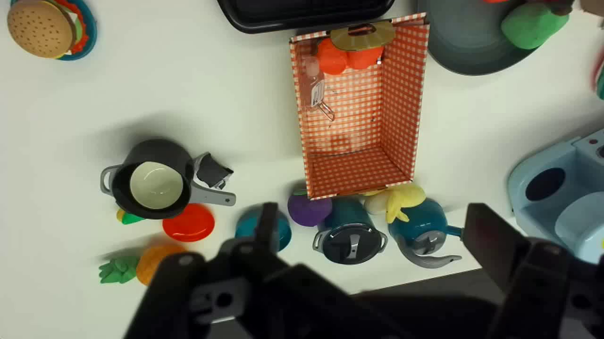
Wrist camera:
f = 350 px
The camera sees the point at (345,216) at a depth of 25.3 inches.
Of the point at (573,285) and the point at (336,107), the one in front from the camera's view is the point at (573,285).
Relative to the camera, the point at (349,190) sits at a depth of 22.2 inches.
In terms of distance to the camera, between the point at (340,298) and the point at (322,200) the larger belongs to the point at (322,200).
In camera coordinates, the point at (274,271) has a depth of 3.9 inches.
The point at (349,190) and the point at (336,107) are 5.6 inches apart.
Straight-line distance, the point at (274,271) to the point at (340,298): 0.9 inches.
